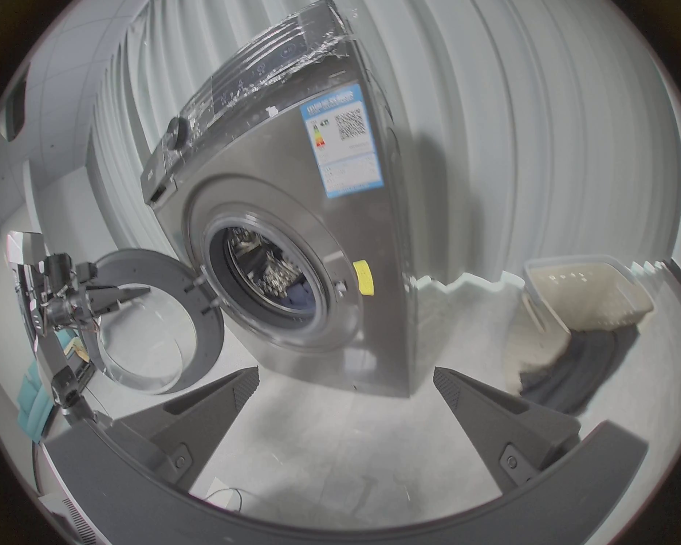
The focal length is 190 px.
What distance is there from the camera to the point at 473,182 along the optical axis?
2.052ft

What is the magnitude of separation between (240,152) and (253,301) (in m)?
0.410

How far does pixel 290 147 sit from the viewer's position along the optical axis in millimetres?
194

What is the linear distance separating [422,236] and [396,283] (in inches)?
24.03

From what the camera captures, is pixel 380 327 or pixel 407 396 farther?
pixel 407 396

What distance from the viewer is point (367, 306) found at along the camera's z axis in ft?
1.005

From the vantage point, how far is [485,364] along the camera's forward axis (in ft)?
1.643

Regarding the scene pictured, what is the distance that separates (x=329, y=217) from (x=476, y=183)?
739 mm

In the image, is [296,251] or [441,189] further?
[441,189]

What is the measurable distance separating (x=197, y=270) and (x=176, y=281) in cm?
7.1

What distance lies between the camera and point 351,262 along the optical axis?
0.872 ft

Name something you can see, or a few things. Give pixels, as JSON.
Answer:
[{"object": "basket", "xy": [590, 294]}, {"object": "open door", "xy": [156, 322]}]

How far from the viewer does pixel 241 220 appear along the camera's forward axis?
29.1cm

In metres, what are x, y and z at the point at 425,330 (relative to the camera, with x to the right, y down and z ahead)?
(0.342, 0.233, 0.708)

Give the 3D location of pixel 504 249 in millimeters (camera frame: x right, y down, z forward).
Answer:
(713, -102, 658)

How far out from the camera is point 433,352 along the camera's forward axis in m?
0.616

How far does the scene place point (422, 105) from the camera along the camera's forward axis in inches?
19.50

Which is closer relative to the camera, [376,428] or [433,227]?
[376,428]
